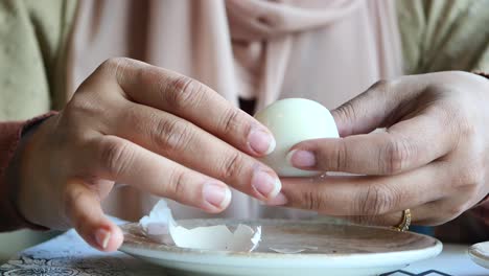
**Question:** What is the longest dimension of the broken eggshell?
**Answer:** 2.5 inches

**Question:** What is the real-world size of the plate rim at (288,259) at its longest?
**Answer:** 5.8 inches

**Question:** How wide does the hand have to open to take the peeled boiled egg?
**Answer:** 1.7 inches

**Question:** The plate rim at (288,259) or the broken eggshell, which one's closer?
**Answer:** the plate rim

